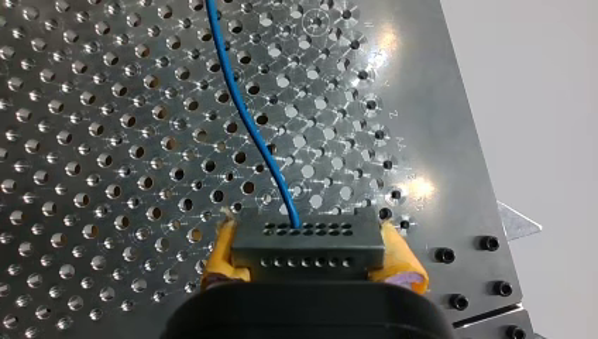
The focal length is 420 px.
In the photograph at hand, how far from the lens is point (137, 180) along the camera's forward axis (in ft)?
0.869

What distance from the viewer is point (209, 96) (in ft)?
0.878

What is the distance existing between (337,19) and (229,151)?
0.110 m

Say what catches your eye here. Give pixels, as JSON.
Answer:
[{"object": "connector", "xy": [308, 229]}, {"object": "cable", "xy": [248, 123]}]

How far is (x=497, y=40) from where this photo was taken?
0.290m

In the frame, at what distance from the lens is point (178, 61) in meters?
0.268

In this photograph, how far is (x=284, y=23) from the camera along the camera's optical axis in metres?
0.271

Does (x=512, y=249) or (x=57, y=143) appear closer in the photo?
(x=57, y=143)

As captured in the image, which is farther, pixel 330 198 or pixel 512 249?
pixel 512 249

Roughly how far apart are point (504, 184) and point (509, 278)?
0.063m

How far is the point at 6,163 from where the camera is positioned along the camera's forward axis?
10.31 inches

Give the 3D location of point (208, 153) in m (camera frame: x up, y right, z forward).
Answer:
(0.018, -0.058, 0.267)

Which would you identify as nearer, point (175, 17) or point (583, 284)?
point (175, 17)

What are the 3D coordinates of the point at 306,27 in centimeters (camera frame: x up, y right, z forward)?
(9.8, 0.4, 27.2)

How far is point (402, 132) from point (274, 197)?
9.2 centimetres

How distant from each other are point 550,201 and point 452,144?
0.278ft

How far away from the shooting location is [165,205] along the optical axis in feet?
0.870

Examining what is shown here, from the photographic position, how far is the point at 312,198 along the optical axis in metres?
0.269
